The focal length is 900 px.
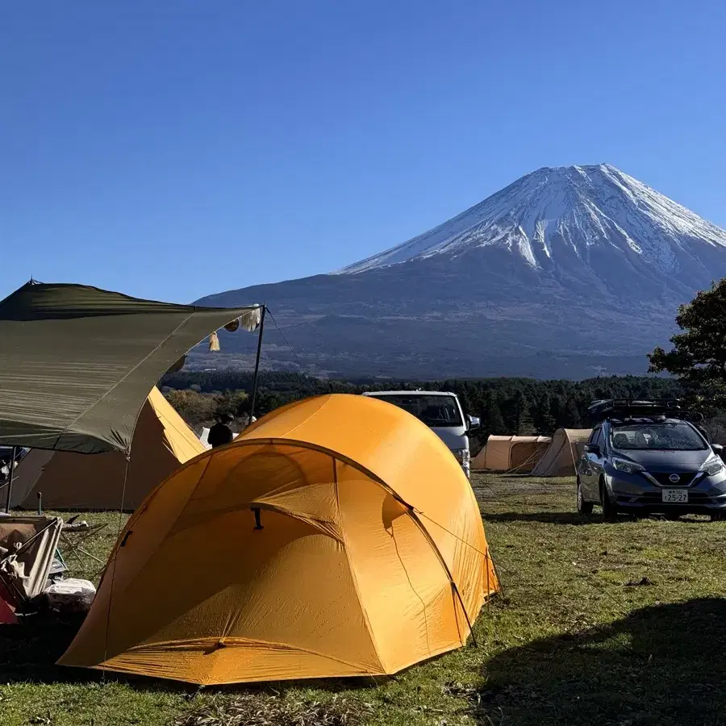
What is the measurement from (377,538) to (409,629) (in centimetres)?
63

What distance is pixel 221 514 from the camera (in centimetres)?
582

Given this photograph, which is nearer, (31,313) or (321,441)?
(321,441)

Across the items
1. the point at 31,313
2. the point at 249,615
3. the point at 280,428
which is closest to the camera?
the point at 249,615

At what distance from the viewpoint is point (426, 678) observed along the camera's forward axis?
5137 mm

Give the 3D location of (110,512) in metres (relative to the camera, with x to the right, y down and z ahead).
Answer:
(-3.73, 2.22, 13.30)

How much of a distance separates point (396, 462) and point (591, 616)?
184 centimetres

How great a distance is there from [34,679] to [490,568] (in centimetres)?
373

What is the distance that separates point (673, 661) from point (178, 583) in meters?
3.05

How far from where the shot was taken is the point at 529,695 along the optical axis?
4863 millimetres

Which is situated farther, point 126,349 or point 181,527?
point 126,349

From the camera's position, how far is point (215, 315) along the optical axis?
7961 millimetres

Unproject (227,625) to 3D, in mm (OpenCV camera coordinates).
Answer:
(-792, 1538, 5266)

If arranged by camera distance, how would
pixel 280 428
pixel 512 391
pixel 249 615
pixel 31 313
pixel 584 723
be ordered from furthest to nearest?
pixel 512 391, pixel 31 313, pixel 280 428, pixel 249 615, pixel 584 723

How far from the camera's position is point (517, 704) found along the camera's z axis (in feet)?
15.6

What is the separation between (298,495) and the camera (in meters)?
5.84

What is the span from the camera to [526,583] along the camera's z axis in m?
7.73

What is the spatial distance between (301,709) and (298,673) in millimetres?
411

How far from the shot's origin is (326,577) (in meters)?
5.48

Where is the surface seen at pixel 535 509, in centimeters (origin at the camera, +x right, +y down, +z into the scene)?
(284, 241, 1482)

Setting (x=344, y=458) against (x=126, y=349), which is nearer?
(x=344, y=458)

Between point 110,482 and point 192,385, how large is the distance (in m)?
61.7

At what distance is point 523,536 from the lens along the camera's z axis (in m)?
10.7
